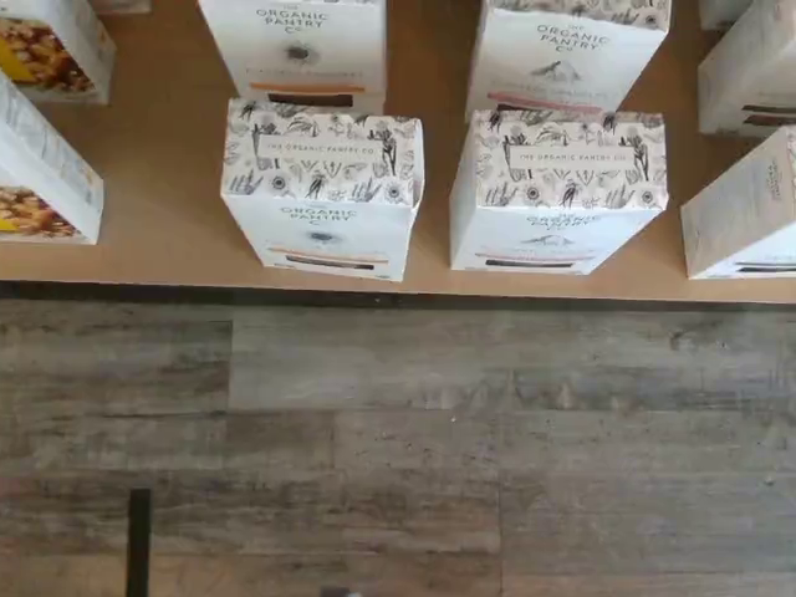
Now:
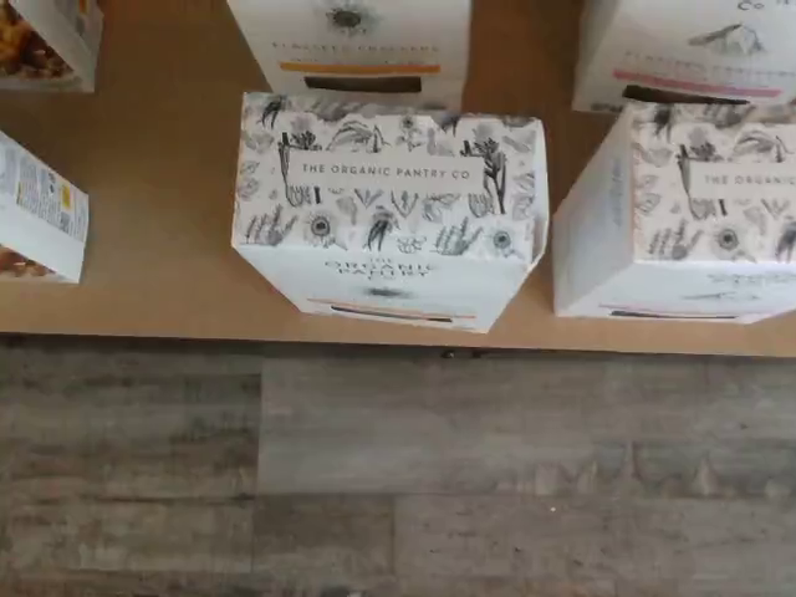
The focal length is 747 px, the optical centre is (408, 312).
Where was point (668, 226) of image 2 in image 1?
[497, 186]
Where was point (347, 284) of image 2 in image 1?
[296, 228]
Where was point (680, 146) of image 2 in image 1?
[505, 136]
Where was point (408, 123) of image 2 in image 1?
[335, 119]
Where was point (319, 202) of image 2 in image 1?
[277, 167]
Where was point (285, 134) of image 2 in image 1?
[256, 125]
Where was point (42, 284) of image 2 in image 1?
[68, 245]
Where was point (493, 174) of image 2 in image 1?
[388, 151]
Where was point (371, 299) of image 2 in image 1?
[313, 244]
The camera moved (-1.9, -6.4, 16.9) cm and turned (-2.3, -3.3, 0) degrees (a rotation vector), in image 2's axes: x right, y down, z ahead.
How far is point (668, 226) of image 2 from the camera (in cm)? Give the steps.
In image 1: (497, 186)
Lens distortion: small
With the camera's turn undone = (497, 186) rotated by (2.3, 3.3, 0) degrees = (542, 154)
Shift in x = 542 - 668 = -126 px
Pixels from centre = 542 - 408 = 134 px
Depth = (focal length · move right - pixels from centre · move ahead) / shift = (747 · (-1.9) - 134 · 16.9) / (-126) = (-1419.3 - 2264.6) / (-126) = -3683.9 / (-126) = 29.2 cm
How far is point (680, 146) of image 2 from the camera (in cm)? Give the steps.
In image 1: (505, 136)
Lens distortion: small
With the camera's turn undone = (505, 136) rotated by (2.3, 3.3, 0) degrees = (550, 102)
Shift in x = 550 - 680 = -130 px
Pixels from centre = 550 - 408 = 142 px
Depth = (focal length · move right - pixels from centre · move ahead) / shift = (747 · (-1.9) - 142 · 16.9) / (-130) = (-1419.3 - 2399.8) / (-130) = -3819.1 / (-130) = 29.4 cm
